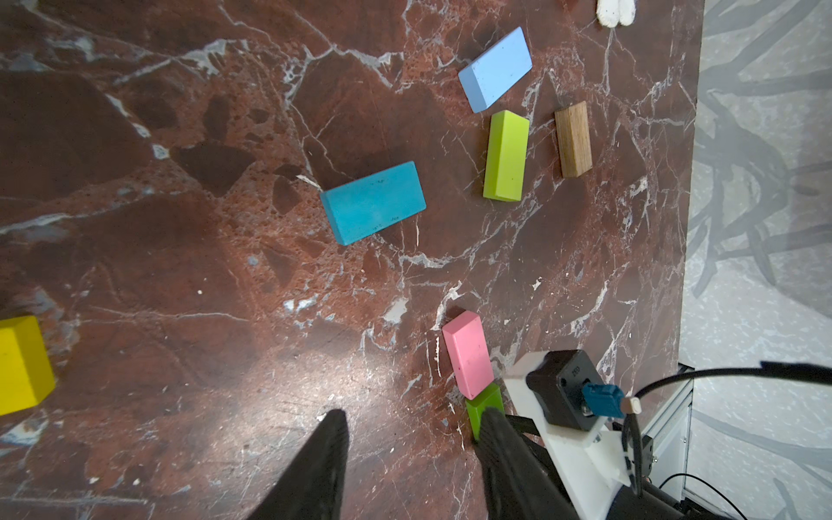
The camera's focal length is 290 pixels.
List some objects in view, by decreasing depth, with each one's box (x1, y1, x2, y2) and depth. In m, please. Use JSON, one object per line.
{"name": "brown wooden block", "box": [554, 101, 592, 178], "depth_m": 0.266}
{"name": "lime green block", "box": [483, 110, 530, 202], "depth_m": 0.226}
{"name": "pink block", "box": [442, 311, 494, 400], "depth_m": 0.223}
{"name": "light blue block", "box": [459, 27, 532, 113], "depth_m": 0.209}
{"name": "white plastic object", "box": [504, 352, 630, 520], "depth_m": 0.171}
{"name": "light blue block", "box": [320, 161, 426, 246], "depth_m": 0.167}

